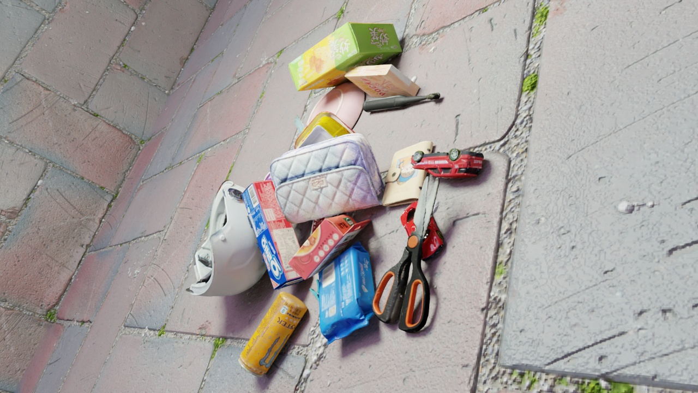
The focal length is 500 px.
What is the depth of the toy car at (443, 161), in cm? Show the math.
Edge pixels: (411, 163), (484, 160)
True span ≈ 11.4 cm
Span in pixels = √((484 - 411)² + (163 - 160)²) = 73 px
Depth = focal length · true span / span in pixels = 500 · 11.4 / 73 = 78.1 cm
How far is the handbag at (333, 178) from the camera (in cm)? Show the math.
Edge pixels: (275, 193), (378, 166)
True span ≈ 19.2 cm
Span in pixels = √((378 - 275)² + (193 - 166)²) = 106 px
Depth = focal length · true span / span in pixels = 500 · 19.2 / 106 = 90.6 cm
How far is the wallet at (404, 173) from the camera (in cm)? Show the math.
Edge pixels: (417, 142), (398, 205)
True span ≈ 11.3 cm
Span in pixels = √((417 - 398)² + (205 - 142)²) = 66 px
Depth = focal length · true span / span in pixels = 500 · 11.3 / 66 = 85.6 cm
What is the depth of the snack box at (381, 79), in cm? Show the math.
Edge pixels: (344, 75), (419, 89)
True span ≈ 15.5 cm
Span in pixels = √((419 - 344)² + (89 - 75)²) = 76 px
Depth = focal length · true span / span in pixels = 500 · 15.5 / 76 = 102.0 cm
